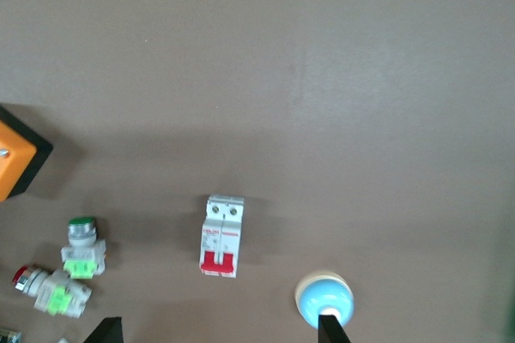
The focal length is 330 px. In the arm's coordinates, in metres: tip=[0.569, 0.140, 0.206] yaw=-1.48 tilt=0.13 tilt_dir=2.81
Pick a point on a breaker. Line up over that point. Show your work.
Breaker: at (222, 236)
Spot straight below the gripper: (238, 224)
Offset right in the image: about -0.015 m
Offset up in the image: about -0.009 m
Image right, in the arm's axes = (cos(yaw), sin(yaw)) = (cos(-1.48), sin(-1.48)) = (0.091, -0.996)
Image up, in the arm's axes = (-sin(yaw), cos(yaw)) = (0.996, 0.091)
Move = offset right * image right + offset up * image up = -0.015 * (0.091, -0.996) + (-0.009) * (0.996, 0.091) = (-0.010, 0.014) m
Target = tip + move = (0.569, 0.140) + (-0.010, 0.014) = (0.559, 0.154) m
Length of the move = sqrt((-0.010)^2 + 0.014^2) = 0.017 m
Lined up to begin with (within 0.02 m)? 0.017 < 0.02, so yes
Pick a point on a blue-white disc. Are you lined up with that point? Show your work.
Blue-white disc: at (324, 301)
Spot straight below the gripper: (238, 224)
Offset right in the image: about 0.091 m
Offset up in the image: about -0.096 m
Image right, in the arm's axes = (cos(yaw), sin(yaw)) = (cos(-1.48), sin(-1.48)) = (0.091, -0.996)
Image up, in the arm's axes = (-sin(yaw), cos(yaw)) = (0.996, 0.091)
Move = offset right * image right + offset up * image up = 0.091 * (0.091, -0.996) + (-0.096) * (0.996, 0.091) = (-0.087, -0.099) m
Target = tip + move = (0.569, 0.140) + (-0.087, -0.099) = (0.482, 0.041) m
Length of the move = sqrt((-0.087)^2 + (-0.099)^2) = 0.132 m
Lined up (within 0.02 m)? 0.132 >= 0.02, so no
